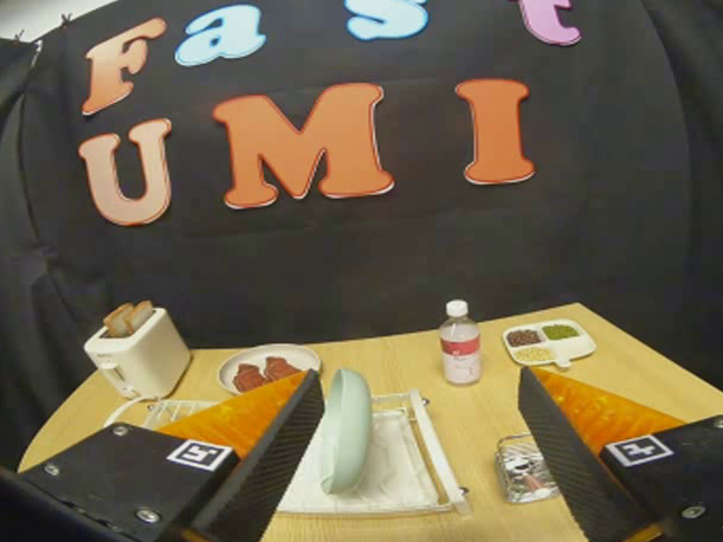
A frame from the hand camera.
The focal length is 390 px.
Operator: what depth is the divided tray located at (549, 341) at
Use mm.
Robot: 630 millimeters
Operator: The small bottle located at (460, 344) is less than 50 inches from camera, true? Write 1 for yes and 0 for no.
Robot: 1
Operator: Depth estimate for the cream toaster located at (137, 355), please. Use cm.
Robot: 57.9 centimeters
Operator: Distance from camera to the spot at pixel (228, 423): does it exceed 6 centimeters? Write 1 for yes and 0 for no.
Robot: 1
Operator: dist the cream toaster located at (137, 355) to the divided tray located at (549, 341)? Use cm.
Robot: 72.6 centimeters
